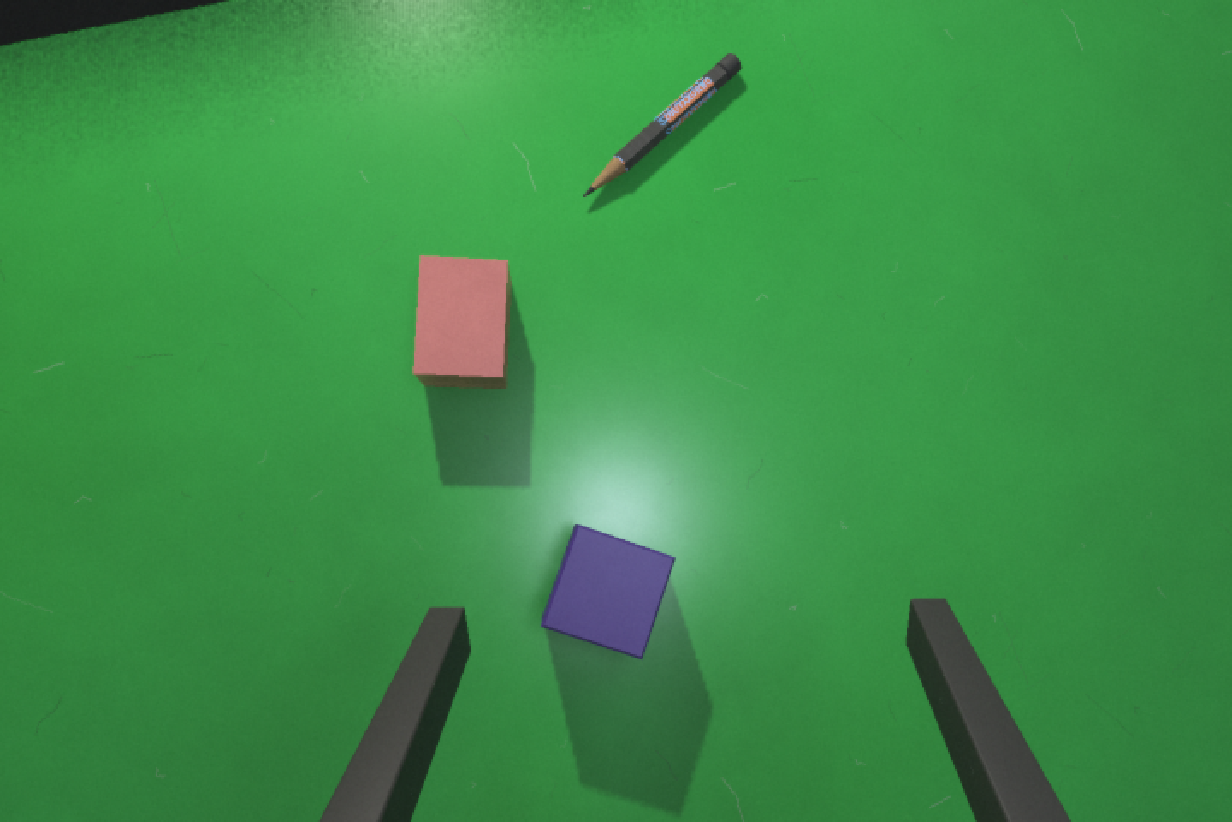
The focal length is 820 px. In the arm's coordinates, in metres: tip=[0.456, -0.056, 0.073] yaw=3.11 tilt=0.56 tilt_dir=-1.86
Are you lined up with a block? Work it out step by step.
Block: at (608, 591)
Going straight down, the gripper lands at: (634, 587)
Offset right in the image ~ -0.008 m
Offset up in the image ~ 0.000 m
Image right, in the arm's axes = (cos(yaw), sin(yaw)) = (cos(3.11), sin(3.11)) = (-1.000, 0.032)
Image up, in the arm's axes = (-sin(yaw), cos(yaw)) = (-0.032, -1.000)
Move = offset right * image right + offset up * image up = -0.008 * (-1.000, 0.032) + 0.000 * (-0.032, -1.000) = (0.008, 0.000) m
Target = tip + move = (0.456, -0.056) + (0.008, 0.000) = (0.464, -0.056) m
Distance to move = sqrt(0.008**2 + 0.000**2) = 0.008 m
Lined up (within 0.02 m)? 0.008 < 0.02, so yes
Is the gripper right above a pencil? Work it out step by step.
Pencil: at (668, 120)
Going straight down, the gripper lands at: (634, 587)
Offset right in the image ~ 0.017 m
Offset up in the image ~ 0.177 m
Image right, in the arm's axes = (cos(yaw), sin(yaw)) = (cos(3.11), sin(3.11)) = (-1.000, 0.032)
Image up, in the arm's axes = (-sin(yaw), cos(yaw)) = (-0.032, -1.000)
Move = offset right * image right + offset up * image up = 0.017 * (-1.000, 0.032) + 0.177 * (-0.032, -1.000) = (-0.023, -0.176) m
Target = tip + move = (0.456, -0.056) + (-0.023, -0.176) = (0.433, -0.232) m
Distance to move = sqrt((-0.023)**2 + (-0.176)**2) = 0.177 m
Lined up (within 0.02 m)? 0.177 >= 0.02, so no
